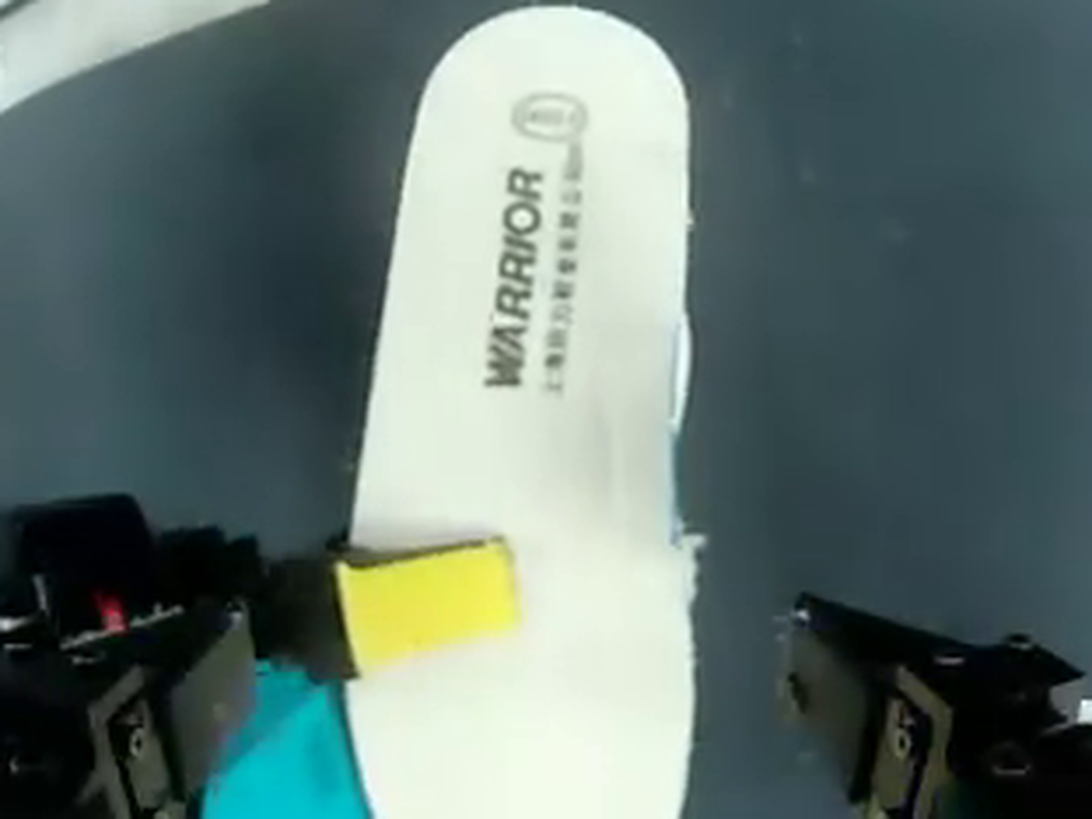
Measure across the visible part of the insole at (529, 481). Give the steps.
Actual size ~ 7.1 cm
Opposite edges: (358, 481), (670, 481)
Apparent size = 670 - 358 = 312 px
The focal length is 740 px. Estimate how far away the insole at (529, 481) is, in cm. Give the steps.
Depth = focal length * actual size / apparent size = 740 * 7.1 / 312 = 16.8 cm
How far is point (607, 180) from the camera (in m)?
0.164
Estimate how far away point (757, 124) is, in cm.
28.2
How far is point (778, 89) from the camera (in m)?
0.277
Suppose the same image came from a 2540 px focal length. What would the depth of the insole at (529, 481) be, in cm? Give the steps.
Depth = focal length * actual size / apparent size = 2540 * 7.1 / 312 = 57.8 cm
